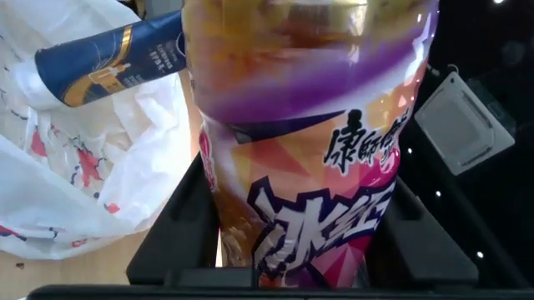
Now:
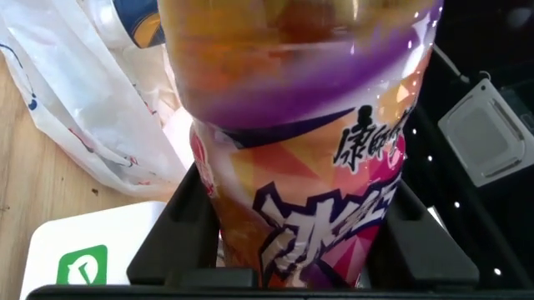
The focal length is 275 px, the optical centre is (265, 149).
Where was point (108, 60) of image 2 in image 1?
[17, 151]
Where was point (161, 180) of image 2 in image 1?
[95, 238]
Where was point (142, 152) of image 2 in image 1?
[68, 221]
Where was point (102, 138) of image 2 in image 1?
[18, 222]
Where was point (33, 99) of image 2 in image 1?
out of view
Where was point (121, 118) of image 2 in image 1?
[39, 197]
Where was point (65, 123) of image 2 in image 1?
out of view
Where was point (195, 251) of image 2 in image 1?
on the gripper
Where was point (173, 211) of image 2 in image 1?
on the gripper
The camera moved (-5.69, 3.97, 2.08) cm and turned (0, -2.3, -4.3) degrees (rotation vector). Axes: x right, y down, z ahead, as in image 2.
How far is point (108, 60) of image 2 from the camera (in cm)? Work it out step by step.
In image 1: (17, 151)
Lens distortion: small
Without the rotation = (17, 151) rotated by (0, 2.3, 4.3) degrees = (37, 133)
Shift in y = 133 − 60 = 73 px
Pixels from centre = 133 − 149 = -16 px
Depth = (focal length × move down − pixels from centre × move ahead) ÷ shift = (275 × 3.97 − (-16) × 2.08) ÷ 73 = (1091.75 − (-33.28)) ÷ 73 = 1125.03 ÷ 73 = 15.4 cm
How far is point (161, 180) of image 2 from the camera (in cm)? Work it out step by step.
In image 1: (95, 238)
Lens distortion: small
Without the rotation = (95, 238) rotated by (0, 2.3, 4.3) degrees = (104, 224)
Shift in x = 104 − 161 = -57 px
Pixels from centre = 104 − 265 = -161 px
Depth = (focal length × move right − pixels from centre × move ahead) ÷ shift = (275 × (-5.69) − (-161) × 2.08) ÷ (-57) = (-1564.75 − (-334.88)) ÷ (-57) = -1229.87 ÷ (-57) = 21.6 cm
